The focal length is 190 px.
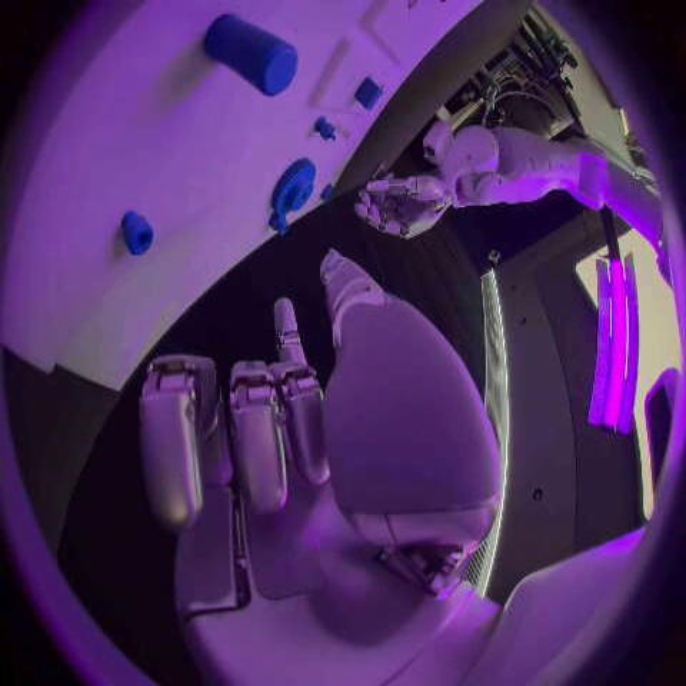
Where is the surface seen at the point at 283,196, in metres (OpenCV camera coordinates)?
(-0.059, -0.126, 0.180)

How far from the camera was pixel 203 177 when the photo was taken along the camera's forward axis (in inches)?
3.37

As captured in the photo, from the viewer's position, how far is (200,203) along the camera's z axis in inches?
3.95

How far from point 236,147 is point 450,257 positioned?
208.0 cm

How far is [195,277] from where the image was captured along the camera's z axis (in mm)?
155

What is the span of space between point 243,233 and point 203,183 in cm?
9.9

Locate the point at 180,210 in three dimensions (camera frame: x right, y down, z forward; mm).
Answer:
(-100, -67, 86)

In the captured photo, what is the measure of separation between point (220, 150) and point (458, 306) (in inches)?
71.94

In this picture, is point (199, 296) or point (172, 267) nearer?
point (172, 267)

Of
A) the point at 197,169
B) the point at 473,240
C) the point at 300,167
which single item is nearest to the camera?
the point at 197,169

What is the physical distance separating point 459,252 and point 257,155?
2387mm

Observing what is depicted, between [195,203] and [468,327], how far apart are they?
1.91m

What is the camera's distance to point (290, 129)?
0.389 ft

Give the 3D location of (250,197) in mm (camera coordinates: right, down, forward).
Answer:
(-81, -108, 149)

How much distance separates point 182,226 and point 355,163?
12.77 inches

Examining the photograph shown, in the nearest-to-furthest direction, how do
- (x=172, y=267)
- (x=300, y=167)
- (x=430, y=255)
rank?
(x=172, y=267) → (x=300, y=167) → (x=430, y=255)

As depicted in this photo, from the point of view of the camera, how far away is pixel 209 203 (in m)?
0.11

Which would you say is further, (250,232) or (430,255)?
(430,255)

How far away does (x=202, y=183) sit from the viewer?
0.09m

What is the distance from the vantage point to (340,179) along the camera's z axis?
315 mm

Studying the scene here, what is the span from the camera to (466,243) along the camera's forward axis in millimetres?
2039

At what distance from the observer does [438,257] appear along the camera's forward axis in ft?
4.96

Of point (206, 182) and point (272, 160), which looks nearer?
point (206, 182)
